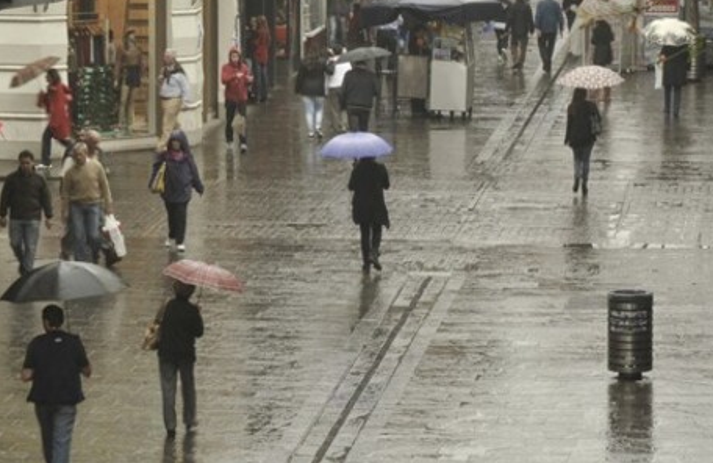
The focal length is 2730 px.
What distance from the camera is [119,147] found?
38.9 metres

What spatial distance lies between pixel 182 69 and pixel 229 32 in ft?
17.5

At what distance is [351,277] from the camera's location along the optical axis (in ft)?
94.4

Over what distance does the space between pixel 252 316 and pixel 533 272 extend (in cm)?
391

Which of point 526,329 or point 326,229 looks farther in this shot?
point 326,229

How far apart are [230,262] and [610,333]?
283 inches

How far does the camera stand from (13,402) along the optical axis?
22.5m

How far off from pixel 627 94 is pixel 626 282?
18831 mm

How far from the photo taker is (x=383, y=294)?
27.8 metres

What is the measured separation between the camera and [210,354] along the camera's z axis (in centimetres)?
2460

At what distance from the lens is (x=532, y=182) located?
3616cm

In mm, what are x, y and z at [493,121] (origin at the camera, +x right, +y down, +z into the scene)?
(2157, -1738, 43077)

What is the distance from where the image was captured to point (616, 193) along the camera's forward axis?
35111 mm

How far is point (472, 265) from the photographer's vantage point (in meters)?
29.6

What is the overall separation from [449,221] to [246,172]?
5014mm

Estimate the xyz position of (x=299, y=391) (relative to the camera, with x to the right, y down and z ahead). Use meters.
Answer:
(-0.48, 1.35, 23.03)

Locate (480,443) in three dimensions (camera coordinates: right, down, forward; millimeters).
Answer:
(962, 1640, 21125)

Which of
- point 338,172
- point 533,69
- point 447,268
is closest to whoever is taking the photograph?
point 447,268

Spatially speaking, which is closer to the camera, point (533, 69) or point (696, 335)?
point (696, 335)

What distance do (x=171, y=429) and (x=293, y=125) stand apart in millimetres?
21357

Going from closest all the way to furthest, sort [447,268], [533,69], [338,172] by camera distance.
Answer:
[447,268]
[338,172]
[533,69]

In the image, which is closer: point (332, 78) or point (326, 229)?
point (326, 229)

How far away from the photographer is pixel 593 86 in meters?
36.1
